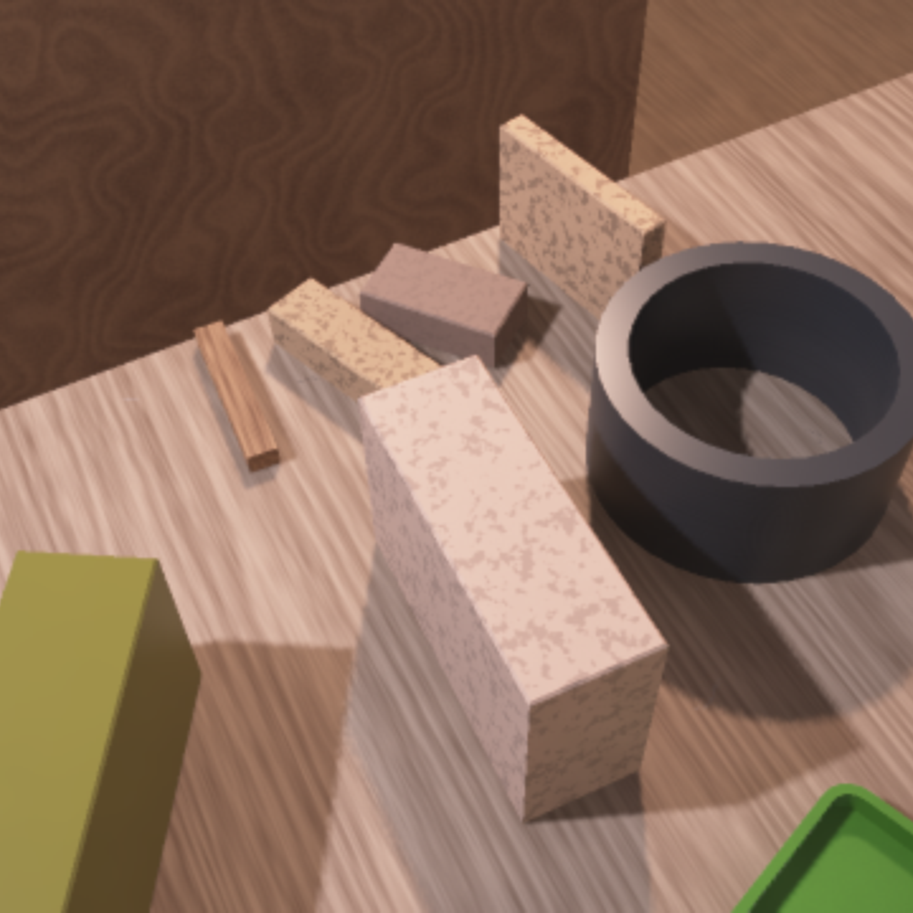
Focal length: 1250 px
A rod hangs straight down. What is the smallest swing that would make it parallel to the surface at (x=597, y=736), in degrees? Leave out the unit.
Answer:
0
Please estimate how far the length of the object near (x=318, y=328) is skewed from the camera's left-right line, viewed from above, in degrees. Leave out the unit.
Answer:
43
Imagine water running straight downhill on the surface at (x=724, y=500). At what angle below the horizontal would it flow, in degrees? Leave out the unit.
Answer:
90
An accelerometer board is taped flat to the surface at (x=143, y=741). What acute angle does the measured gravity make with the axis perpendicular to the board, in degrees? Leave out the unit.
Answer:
90
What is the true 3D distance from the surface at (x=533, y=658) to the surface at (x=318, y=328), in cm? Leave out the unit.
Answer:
17
